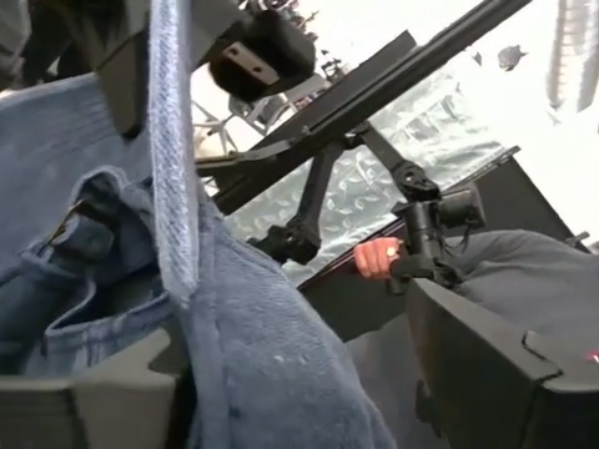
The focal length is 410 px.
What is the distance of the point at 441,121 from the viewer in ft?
7.598

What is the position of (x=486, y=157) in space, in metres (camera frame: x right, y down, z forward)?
(1.017, -0.364, 2.193)

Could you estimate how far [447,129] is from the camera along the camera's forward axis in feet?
7.535

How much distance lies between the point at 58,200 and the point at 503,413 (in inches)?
6.97

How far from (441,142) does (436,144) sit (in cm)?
2.8

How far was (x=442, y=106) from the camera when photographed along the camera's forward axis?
233.0 centimetres

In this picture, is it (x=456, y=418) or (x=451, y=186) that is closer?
(x=456, y=418)

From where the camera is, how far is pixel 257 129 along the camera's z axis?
10.929 ft

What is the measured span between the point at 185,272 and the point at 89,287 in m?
0.089

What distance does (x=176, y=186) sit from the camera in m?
0.086

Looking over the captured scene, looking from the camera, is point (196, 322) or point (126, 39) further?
point (126, 39)

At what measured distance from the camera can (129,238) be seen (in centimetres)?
15.0

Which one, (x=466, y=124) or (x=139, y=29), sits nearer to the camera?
(x=139, y=29)

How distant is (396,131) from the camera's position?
2.415 meters

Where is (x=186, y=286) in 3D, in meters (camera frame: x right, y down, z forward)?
(-0.022, 0.012, 0.080)

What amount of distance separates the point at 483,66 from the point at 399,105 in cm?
168.6

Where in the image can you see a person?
(549, 287)

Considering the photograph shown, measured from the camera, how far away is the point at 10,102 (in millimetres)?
171
